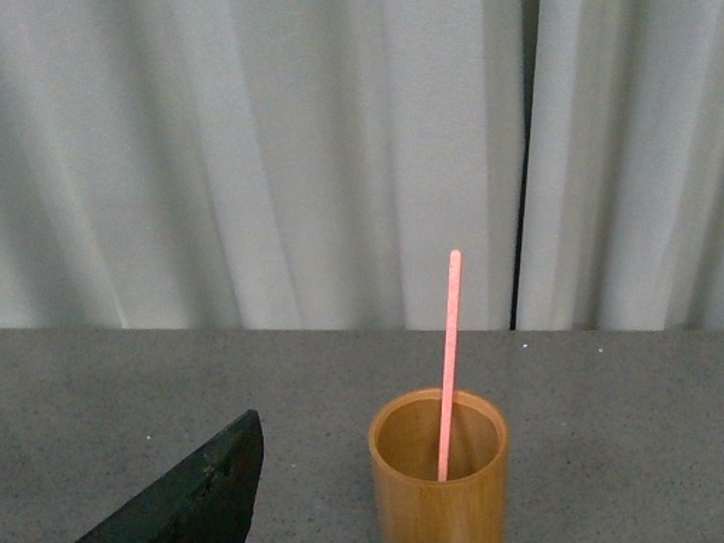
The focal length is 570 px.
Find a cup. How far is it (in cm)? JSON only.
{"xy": [441, 528], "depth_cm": 30.6}
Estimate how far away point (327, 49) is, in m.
0.519
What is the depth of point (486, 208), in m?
0.569
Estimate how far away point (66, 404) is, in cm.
55.2
